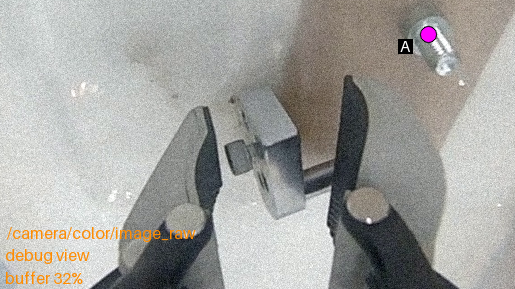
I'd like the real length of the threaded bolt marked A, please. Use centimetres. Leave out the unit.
2.3
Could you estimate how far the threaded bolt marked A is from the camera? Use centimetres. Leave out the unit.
12.0
